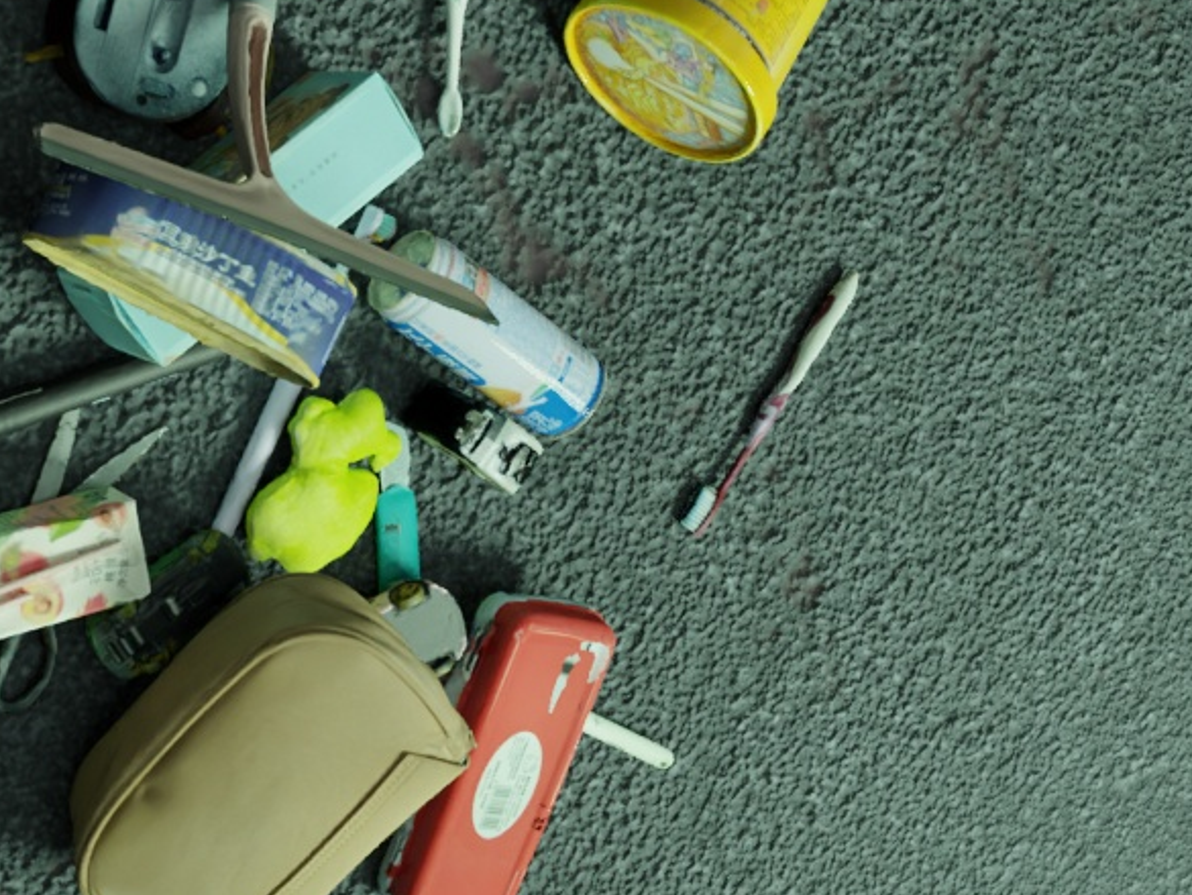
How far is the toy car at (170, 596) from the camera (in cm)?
95.2
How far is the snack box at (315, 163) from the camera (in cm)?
90.3
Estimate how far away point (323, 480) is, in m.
0.96
